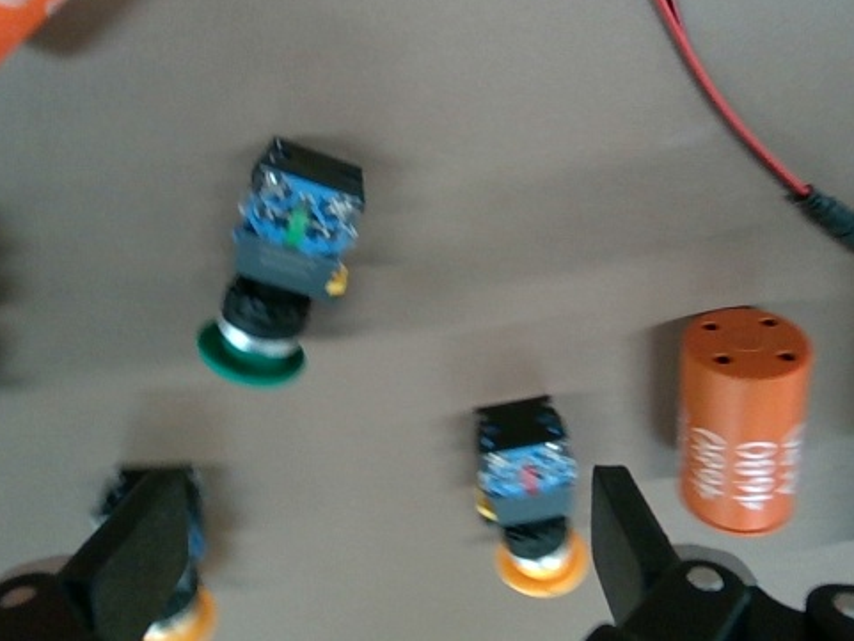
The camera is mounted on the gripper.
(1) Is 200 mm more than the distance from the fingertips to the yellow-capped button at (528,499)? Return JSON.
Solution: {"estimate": true}
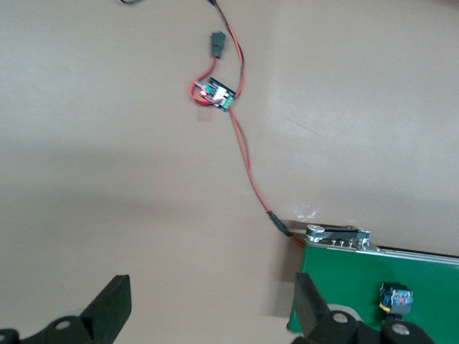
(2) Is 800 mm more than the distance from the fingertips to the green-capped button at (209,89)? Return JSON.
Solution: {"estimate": true}
